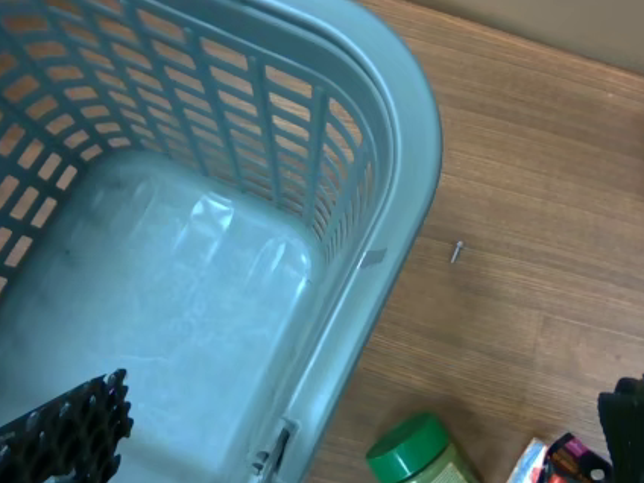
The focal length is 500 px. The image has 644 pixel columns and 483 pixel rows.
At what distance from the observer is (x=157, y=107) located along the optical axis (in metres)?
0.35

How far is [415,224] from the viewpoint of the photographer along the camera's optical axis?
17.7 cm

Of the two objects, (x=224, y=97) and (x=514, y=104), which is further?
(x=514, y=104)

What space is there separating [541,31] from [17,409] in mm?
595

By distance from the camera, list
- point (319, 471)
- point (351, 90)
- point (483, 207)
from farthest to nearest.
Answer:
point (483, 207), point (319, 471), point (351, 90)

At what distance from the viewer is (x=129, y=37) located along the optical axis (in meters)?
0.28

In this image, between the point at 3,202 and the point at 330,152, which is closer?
the point at 330,152

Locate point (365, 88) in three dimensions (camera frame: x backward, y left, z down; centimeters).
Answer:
(-20.3, -1.8, -6.3)

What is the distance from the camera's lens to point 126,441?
1.325 ft

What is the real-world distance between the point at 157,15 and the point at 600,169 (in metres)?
0.43

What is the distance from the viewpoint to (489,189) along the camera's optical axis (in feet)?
1.54

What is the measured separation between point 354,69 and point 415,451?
283 mm

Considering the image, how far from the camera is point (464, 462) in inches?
14.91

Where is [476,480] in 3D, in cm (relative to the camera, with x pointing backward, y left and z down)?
(-37.5, -12.0, 18.6)

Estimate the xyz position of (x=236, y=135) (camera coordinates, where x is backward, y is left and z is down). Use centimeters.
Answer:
(-33.5, 5.7, -7.1)

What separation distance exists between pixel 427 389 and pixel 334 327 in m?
0.30

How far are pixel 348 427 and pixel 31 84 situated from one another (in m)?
0.36

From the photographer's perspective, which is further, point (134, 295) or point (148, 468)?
point (134, 295)

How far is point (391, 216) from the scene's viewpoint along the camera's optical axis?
17.7cm

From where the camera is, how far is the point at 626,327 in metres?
0.44

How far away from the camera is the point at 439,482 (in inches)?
14.01

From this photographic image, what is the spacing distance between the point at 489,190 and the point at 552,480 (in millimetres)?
258

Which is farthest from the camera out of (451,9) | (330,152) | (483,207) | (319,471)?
(451,9)
